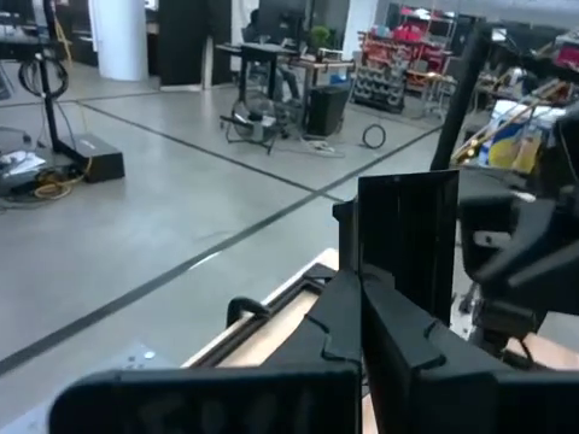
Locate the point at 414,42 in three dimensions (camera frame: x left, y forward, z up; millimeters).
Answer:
(-1864, 5668, 2600)

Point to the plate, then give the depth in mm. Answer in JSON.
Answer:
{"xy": [403, 235], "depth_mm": 117}

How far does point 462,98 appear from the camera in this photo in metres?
0.962

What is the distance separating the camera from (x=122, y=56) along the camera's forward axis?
19.803 ft

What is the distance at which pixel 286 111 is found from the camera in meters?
4.954

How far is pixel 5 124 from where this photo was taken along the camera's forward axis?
3.785 metres

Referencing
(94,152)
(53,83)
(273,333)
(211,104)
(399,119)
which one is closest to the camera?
(273,333)

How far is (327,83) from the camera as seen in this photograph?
5272 mm

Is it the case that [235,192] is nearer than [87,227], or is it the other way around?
[87,227]

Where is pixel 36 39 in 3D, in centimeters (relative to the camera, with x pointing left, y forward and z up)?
(159.7, 264.3, 113.2)

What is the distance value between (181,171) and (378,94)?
3.747m

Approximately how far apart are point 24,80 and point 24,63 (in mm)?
121

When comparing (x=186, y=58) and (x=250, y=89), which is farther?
(x=186, y=58)

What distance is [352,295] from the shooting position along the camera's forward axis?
3.40 inches

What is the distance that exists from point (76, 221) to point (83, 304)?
0.877 metres

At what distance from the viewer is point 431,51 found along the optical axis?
5.689 m

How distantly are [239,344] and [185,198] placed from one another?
2600 millimetres

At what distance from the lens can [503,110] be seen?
117.2cm
